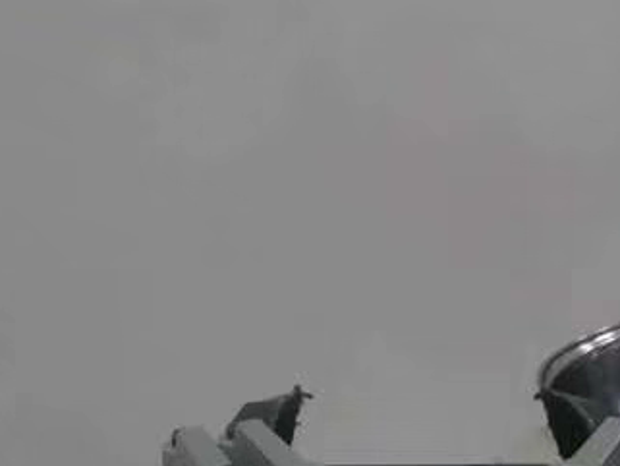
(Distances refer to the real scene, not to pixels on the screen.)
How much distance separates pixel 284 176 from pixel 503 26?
0.905 ft

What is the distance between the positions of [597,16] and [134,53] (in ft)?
1.575

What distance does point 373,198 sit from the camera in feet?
2.182

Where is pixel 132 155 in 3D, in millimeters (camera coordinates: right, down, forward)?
(-179, -78, 681)

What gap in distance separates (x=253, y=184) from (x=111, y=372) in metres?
0.248

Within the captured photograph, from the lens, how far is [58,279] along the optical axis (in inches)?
27.23

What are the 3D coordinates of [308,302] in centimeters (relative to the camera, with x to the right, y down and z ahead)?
(0.0, 7.4, 67.4)

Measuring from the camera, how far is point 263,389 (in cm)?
68.2

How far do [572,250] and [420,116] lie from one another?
0.705ft

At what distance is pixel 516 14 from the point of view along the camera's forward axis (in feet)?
2.121

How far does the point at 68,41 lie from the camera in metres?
0.679

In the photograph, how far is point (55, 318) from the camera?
69.3 centimetres

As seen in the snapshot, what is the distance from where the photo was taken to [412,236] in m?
0.663

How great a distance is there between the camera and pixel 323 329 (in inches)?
26.53

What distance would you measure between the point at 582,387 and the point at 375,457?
30.2 cm

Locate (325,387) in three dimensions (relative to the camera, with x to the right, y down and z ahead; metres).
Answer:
(0.018, 0.165, 0.676)

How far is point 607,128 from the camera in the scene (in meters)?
0.641

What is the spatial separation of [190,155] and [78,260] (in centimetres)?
15.9
